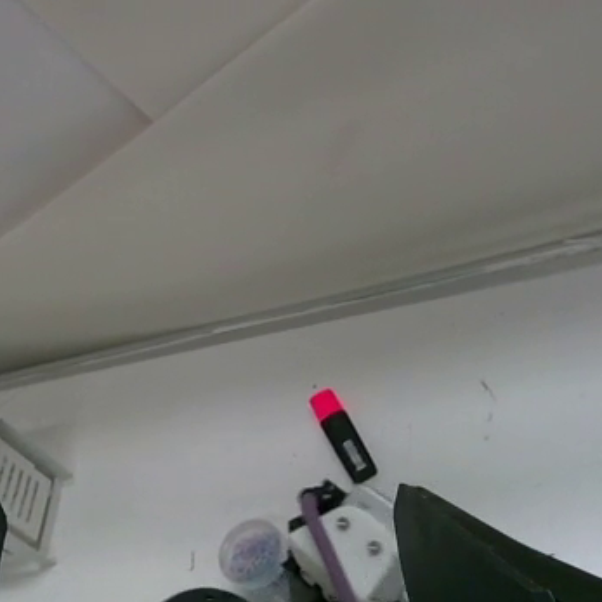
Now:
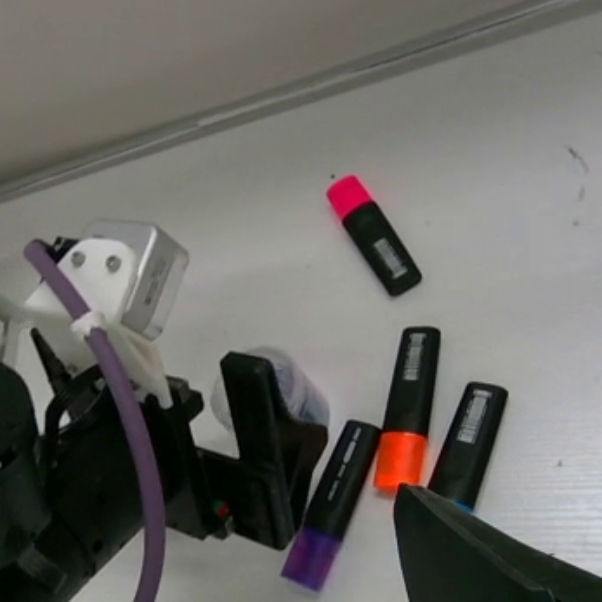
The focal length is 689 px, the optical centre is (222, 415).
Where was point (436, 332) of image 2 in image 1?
hidden
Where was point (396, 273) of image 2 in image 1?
[358, 466]
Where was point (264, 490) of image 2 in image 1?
moved
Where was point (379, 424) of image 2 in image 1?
hidden
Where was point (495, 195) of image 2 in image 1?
[431, 412]
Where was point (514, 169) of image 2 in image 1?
[445, 393]
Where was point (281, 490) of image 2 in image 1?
moved
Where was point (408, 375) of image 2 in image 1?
hidden
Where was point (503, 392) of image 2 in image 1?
hidden
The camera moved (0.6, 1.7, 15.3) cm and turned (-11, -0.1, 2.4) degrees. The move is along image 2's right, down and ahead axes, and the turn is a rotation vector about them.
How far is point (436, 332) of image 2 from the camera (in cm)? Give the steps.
Same point in image 1: hidden, so can't triangulate
Depth by eye ≈ 41.7 cm
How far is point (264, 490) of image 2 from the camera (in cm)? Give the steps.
Same point in image 1: it moved, so can't triangulate
Depth by eye ≈ 31.5 cm
